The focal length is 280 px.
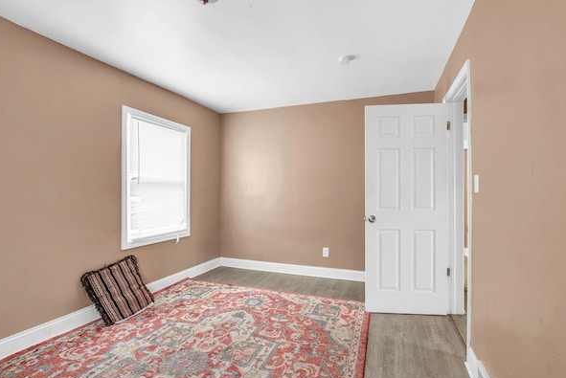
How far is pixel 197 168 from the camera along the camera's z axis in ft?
13.4

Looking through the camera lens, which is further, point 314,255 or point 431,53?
point 314,255

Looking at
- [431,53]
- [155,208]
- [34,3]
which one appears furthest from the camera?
[155,208]

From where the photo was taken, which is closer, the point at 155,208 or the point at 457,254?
the point at 457,254

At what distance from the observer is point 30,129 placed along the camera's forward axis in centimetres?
220

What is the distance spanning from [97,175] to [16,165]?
62 centimetres

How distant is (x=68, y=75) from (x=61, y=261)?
1.64 m

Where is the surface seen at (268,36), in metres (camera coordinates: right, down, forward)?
(-0.12, -1.26, 2.31)

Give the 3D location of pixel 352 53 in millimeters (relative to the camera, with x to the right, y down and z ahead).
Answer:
(648, -1260, 2575)

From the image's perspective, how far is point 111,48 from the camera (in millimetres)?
2497

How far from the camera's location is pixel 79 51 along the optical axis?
2.54m

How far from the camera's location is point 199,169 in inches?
163

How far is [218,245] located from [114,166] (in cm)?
214

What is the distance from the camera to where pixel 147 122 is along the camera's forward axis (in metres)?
3.25

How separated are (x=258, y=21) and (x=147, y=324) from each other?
108 inches

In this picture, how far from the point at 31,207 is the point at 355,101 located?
144 inches

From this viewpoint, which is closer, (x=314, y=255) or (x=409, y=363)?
(x=409, y=363)

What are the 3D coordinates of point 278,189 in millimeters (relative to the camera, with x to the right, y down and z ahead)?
(-73, 16, 4231)

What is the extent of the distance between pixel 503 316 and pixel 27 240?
323cm

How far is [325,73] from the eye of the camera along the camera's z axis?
9.95 ft

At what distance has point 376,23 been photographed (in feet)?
6.91

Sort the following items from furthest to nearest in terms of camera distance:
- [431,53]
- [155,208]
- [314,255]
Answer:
[314,255]
[155,208]
[431,53]

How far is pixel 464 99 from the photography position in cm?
255
